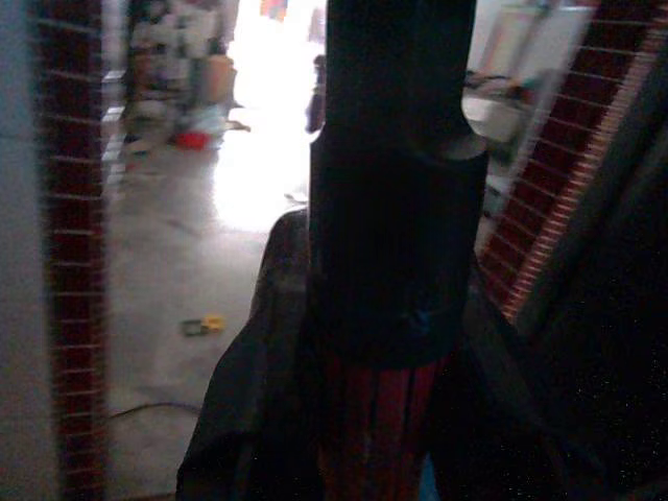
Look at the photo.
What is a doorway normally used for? passing between spaces
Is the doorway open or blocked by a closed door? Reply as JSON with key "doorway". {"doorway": "open"}
What's the camera depth reading for the spot at pixel (553, 145)? Measure in inches. Number only. 36.3
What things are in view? A large dark cylindrical object, dark red tiled edging, a grey floor, a small yellow and dark item, a thin cable, and background clutter with something red.
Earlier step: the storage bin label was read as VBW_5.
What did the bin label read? The storage bin label read VBW_5.
